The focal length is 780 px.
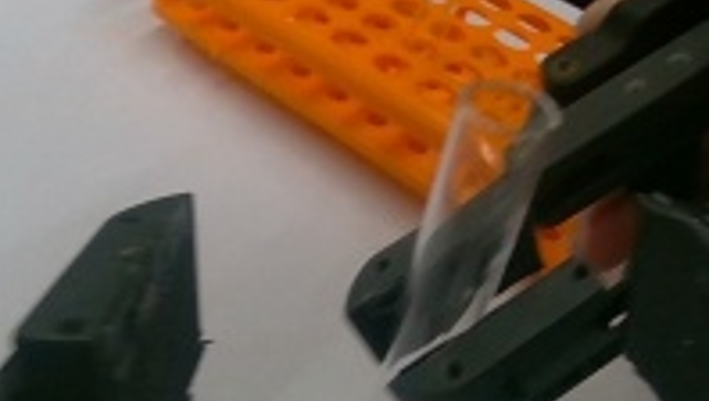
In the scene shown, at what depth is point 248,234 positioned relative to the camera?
30.4cm

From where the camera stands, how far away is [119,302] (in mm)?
75

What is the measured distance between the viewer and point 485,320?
5.12 inches

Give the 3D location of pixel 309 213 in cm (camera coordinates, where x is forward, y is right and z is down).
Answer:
(32.1, -1.9, 0.5)

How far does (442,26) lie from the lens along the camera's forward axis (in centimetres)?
35.9

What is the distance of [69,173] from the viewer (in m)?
0.306

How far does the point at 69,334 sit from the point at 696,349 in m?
0.066

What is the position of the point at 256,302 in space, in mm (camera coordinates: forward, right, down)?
(281, -36, 37)

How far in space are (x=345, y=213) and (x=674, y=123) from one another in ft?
0.613

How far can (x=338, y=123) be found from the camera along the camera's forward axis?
337mm

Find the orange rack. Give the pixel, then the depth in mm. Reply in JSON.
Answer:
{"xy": [331, 8], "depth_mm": 346}

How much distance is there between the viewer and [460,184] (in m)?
0.123

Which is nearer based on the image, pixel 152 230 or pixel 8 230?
pixel 152 230

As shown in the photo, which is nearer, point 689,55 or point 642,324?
point 642,324

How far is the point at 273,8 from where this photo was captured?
0.337 m

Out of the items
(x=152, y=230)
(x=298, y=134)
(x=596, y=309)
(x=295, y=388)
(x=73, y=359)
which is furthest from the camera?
(x=298, y=134)

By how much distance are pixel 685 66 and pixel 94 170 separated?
0.232 metres

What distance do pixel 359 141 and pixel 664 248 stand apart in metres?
0.244
